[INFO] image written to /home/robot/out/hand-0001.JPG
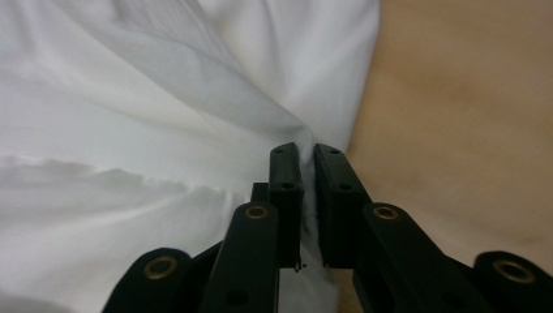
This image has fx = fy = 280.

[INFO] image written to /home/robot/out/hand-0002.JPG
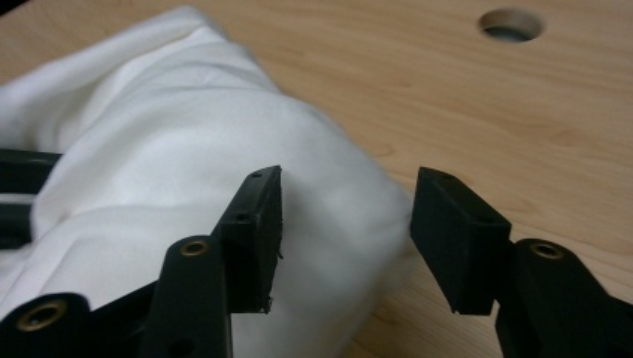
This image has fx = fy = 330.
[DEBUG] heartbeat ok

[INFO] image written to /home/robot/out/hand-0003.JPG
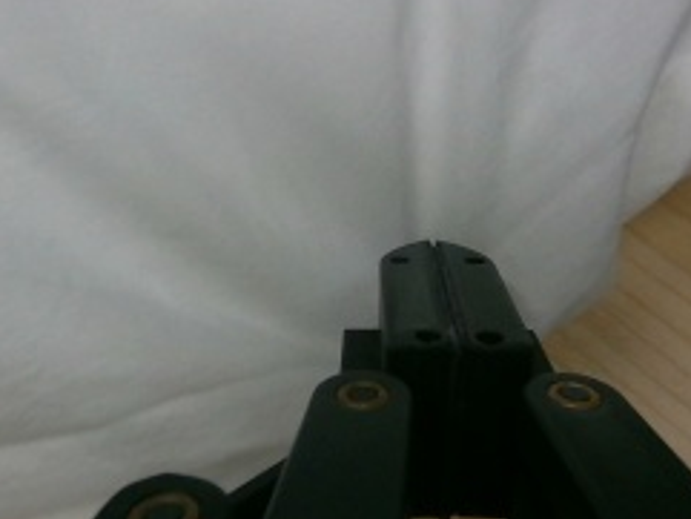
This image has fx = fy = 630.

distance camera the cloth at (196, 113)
Roughly 151 mm from the viewpoint.

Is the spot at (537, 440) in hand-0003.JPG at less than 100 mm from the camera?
yes

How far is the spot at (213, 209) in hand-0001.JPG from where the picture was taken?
Around 112 mm.

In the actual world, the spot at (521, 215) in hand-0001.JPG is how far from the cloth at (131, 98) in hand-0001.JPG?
Close to 197 mm.

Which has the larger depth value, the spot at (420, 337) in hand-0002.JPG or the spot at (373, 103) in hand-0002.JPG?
Looks like the spot at (373, 103) in hand-0002.JPG.

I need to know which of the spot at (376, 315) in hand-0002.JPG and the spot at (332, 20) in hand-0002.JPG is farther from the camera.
The spot at (332, 20) in hand-0002.JPG is farther.

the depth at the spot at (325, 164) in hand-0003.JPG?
The spot at (325, 164) in hand-0003.JPG sits about 146 mm away.

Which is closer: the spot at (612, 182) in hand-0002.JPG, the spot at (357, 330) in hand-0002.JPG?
The spot at (357, 330) in hand-0002.JPG is nearer.

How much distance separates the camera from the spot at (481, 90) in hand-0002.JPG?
Close to 232 mm.

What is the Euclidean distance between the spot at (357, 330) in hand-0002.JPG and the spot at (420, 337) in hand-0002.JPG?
That's roughly 29 mm.

